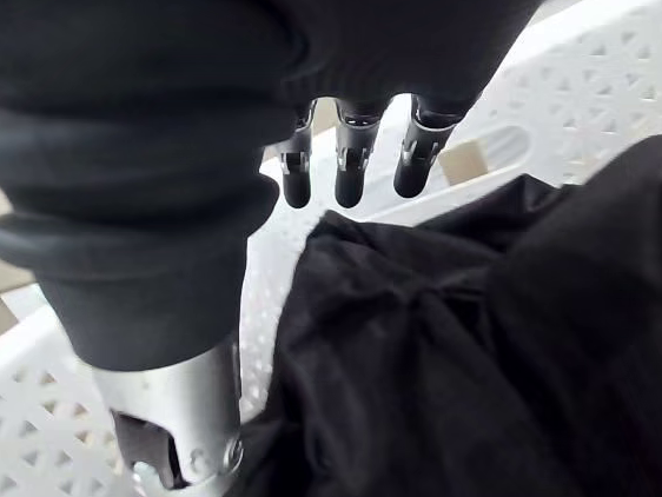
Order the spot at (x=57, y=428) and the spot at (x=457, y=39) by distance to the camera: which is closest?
The spot at (x=457, y=39) is closer.
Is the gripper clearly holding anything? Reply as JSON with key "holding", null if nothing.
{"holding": null}
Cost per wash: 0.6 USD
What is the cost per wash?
0.6 USD
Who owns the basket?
Can't tell from the photo.
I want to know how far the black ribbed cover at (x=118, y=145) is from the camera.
The camera is 42 millimetres from the black ribbed cover at (x=118, y=145).
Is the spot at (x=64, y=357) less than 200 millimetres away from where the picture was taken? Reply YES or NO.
YES
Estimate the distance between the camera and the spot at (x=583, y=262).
Approximately 130 millimetres.
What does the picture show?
A black robotic hand with metal joints is over a white perforated plastic basket with black fabric in it.
